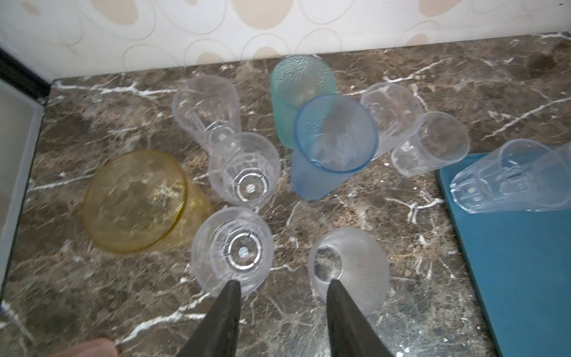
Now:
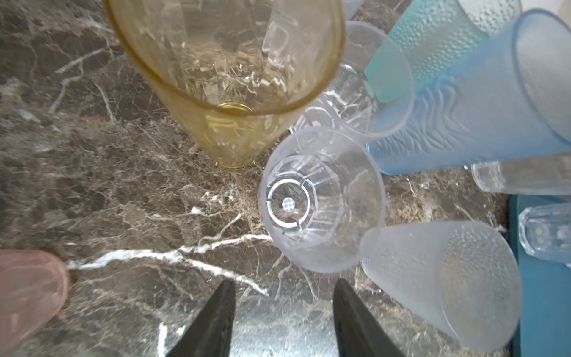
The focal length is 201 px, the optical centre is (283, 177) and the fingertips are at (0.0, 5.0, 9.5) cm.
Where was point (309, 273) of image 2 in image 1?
[274, 297]
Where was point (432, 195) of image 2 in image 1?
[362, 199]
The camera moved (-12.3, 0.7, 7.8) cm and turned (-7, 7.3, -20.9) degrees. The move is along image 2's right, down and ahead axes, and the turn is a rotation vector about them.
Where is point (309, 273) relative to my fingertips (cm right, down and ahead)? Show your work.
Match in image 1: (274, 297)
Lens distortion: small
Without the rotation = (274, 297) rotated by (7, -7.3, 20.9) degrees = (213, 254)
Parallax in x = 213 - 309 = -96 px
Pixels from centre = 213 - 283 = -70 px
Depth = (focal length × move right - pixels from centre × move ahead) / parallax = (201 × (-12.3) - (-70) × 7.8) / (-96) = (-2472.3 - (-546)) / (-96) = -1926.3 / (-96) = 20.1 cm
Right of the camera ≈ 2.6 cm
Down from the camera ≈ 9.0 cm
From the fingertips = (right, down, depth) - fingertips = (2.6, 9.0, 20.1) - (0.0, 5.0, 9.5) = (2.6, 4.0, 10.6) cm
Is that point where the fingertips would close? no
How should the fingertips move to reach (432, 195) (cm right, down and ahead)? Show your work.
Match in image 1: (362, 199)
Lens distortion: small
Without the rotation = (362, 199) rotated by (7, -7.3, 20.9) degrees = (325, 195)
Parallax in x = 325 - 432 = -107 px
Pixels from centre = 325 - 283 = 42 px
Depth = (focal length × move right - pixels from centre × move ahead) / parallax = (201 × (-12.3) - 42 × 7.8) / (-107) = (-2472.3 - 327.6) / (-107) = -2799.9 / (-107) = 26.2 cm
Right of the camera ≈ 19.6 cm
Down from the camera ≈ 2.3 cm
From the fingertips = (right, down, depth) - fingertips = (19.6, 2.3, 26.2) - (0.0, 5.0, 9.5) = (19.6, -2.7, 16.7) cm
Is that point where the fingertips would close? no
